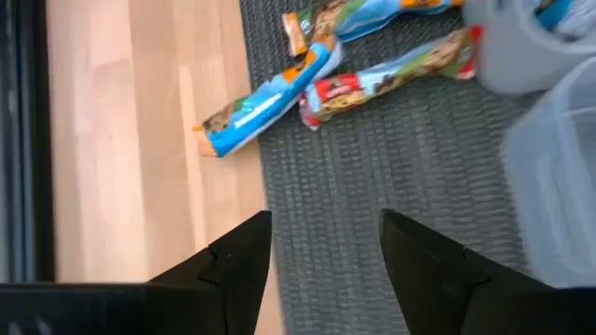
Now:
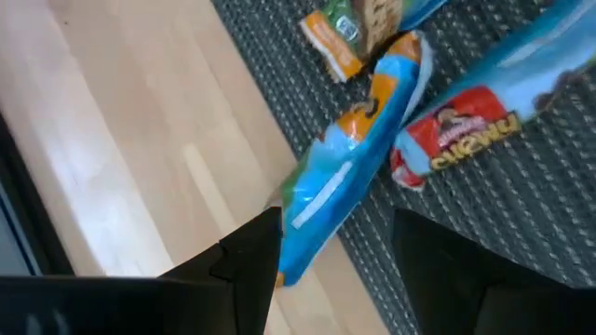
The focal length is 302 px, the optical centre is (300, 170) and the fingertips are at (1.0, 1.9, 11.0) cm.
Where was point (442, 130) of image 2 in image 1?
[331, 88]
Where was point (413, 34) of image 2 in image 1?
[333, 37]
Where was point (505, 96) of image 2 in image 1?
[361, 79]
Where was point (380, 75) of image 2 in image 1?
[311, 51]
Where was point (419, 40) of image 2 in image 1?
[336, 41]
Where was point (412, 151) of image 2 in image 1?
[313, 96]
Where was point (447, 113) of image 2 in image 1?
[334, 80]
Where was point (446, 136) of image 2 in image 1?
[332, 92]
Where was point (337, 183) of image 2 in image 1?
[269, 104]
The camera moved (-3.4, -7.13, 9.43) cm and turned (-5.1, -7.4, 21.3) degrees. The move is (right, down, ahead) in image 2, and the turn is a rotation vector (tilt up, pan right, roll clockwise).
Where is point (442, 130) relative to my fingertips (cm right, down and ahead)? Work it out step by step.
In image 1: (331, 88)
Lens distortion: small
Corrected for the turn = (331, 88) rotated by (5.1, 7.4, -21.3) degrees = (333, 44)
Disparity in x = 333 - 442 = -109 px
Pixels from centre = 333 - 300 = 33 px
Depth = (focal length * move right - pixels from centre * move ahead) / disparity = (302 * (-3.4) - 33 * 9.43) / (-109) = (-1026.8 - 311.19) / (-109) = -1337.99 / (-109) = 12.3 cm
Right of the camera = (x - centre x) * depth / focal length = (442 - 300) * 12.3 / 302 = 5.8 cm
Down from the camera = (y - centre y) * depth / focal length = (130 - 170) * 12.3 / 302 = -1.6 cm
Offset = (right, down, depth) - fingertips = (5.8, -1.6, 12.3) - (1.0, 1.9, 11.0) = (4.8, -3.5, 1.3) cm
Between the fingers? no
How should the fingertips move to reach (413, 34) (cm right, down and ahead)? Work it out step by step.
In image 1: (333, 37)
Lens distortion: small
Corrected for the turn = (333, 37) rotated by (5.1, 7.4, -21.3) degrees = (315, -8)
Disparity in x = 315 - 413 = -98 px
Pixels from centre = 315 - 300 = 15 px
Depth = (focal length * move right - pixels from centre * move ahead) / disparity = (302 * (-3.4) - 15 * 9.43) / (-98) = (-1026.8 - 141.45) / (-98) = -1168.25 / (-98) = 11.9 cm
Right of the camera = (x - centre x) * depth / focal length = (413 - 300) * 11.9 / 302 = 4.5 cm
Down from the camera = (y - centre y) * depth / focal length = (34 - 170) * 11.9 / 302 = -5.4 cm
Offset = (right, down, depth) - fingertips = (4.5, -5.4, 11.9) - (1.0, 1.9, 11.0) = (3.5, -7.3, 0.9) cm
Between the fingers? no
